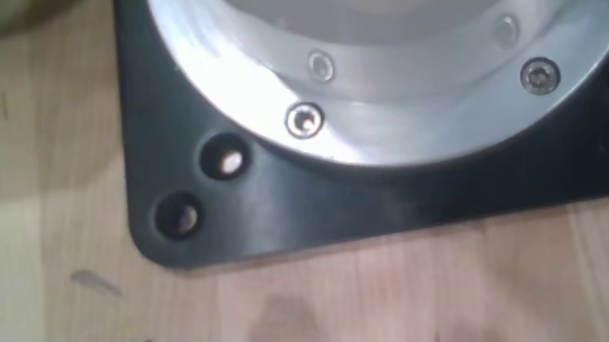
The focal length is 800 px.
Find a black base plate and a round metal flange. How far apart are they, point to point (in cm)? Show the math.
Black base plate: pixel (605, 144), depth ≈ 18.6 cm
Round metal flange: pixel (455, 112), depth ≈ 17.8 cm
Offset in the image plane ≈ 3.6 cm
Depth offset = 18.6 − 17.8 = 0.8 cm
Distance = √(offset in the image plane² + depth offset²) = √(3.6² + 0.8²) = 3.7 cm
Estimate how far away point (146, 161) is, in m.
0.195
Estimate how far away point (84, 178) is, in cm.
20.1
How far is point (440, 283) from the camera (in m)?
0.186
